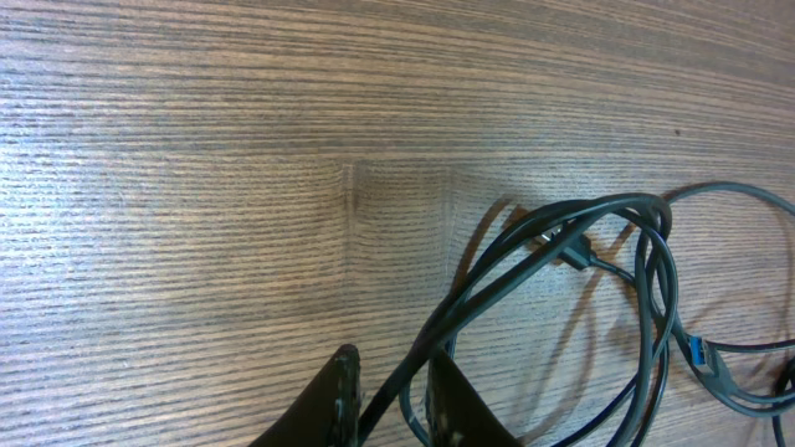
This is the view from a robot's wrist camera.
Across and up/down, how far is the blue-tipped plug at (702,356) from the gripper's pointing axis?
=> Go 15.1 cm right and 7.4 cm down.
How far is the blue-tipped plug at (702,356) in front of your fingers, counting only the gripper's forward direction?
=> 7.9 cm or so.
